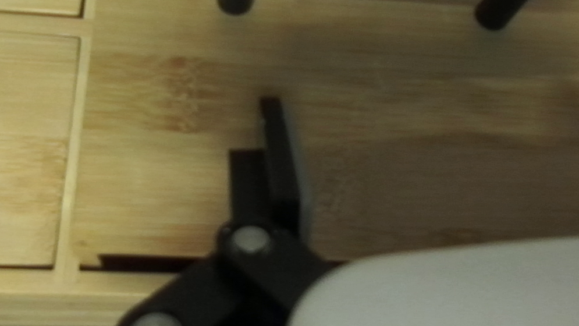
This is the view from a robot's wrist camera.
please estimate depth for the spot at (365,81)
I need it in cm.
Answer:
17.7 centimetres
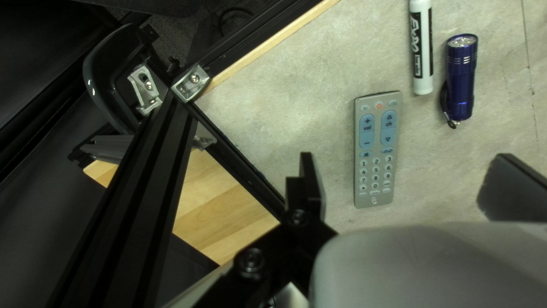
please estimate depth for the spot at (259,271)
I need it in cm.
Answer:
9.3 centimetres
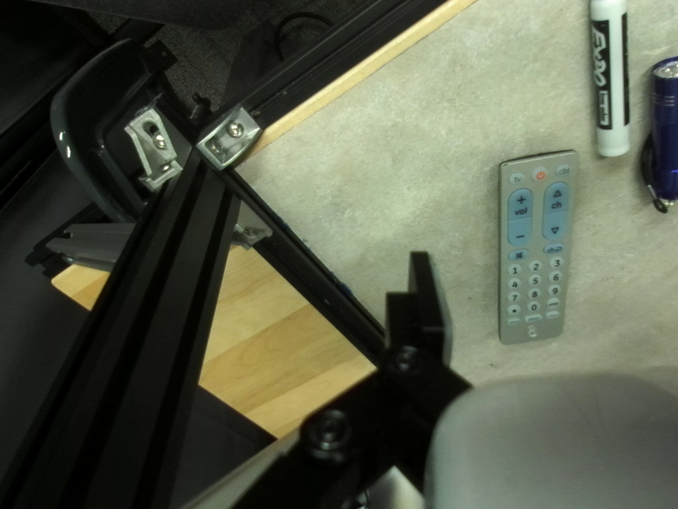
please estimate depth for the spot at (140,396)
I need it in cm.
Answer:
16.7 centimetres
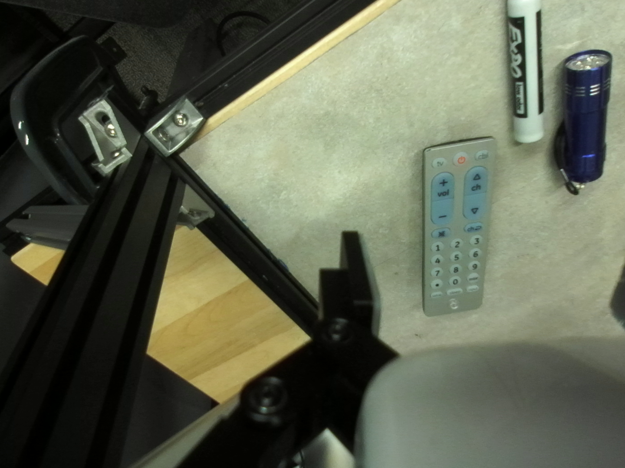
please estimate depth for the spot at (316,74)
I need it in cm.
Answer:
28.3 centimetres
